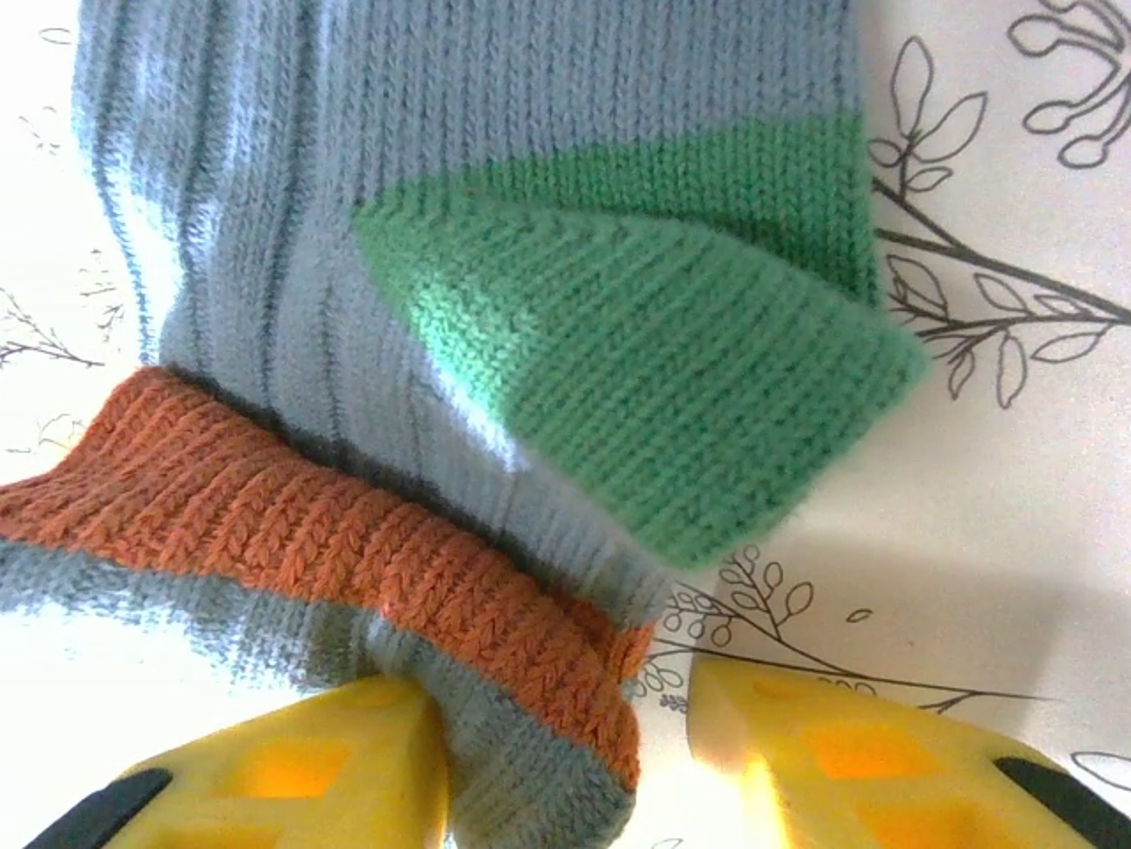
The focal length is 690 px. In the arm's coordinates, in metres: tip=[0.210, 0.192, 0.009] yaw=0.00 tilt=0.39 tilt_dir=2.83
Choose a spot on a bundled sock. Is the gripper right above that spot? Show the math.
Bundled sock: pixel (308, 579)
Spot straight below the gripper: (579, 687)
Error right in the picture ~ -0.024 m
Error up in the picture ~ 0.024 m
Picture right, in the arm's axes = (cos(yaw), sin(yaw)) = (cos(0.00), sin(0.00)) = (1.000, 0.000)
Picture up, in the arm's axes = (-sin(yaw), cos(yaw)) = (0.000, 1.000)
Move = error right * picture right + error up * picture up = -0.024 * (1.000, 0.000) + 0.024 * (0.000, 1.000) = (-0.024, 0.024) m
Target = tip + move = (0.210, 0.192) + (-0.024, 0.024) = (0.186, 0.216) m
Length of the move = sqrt((-0.024)**2 + 0.024**2) = 0.034 m
Lined up (within 0.02 m)? 0.034 >= 0.02, so no
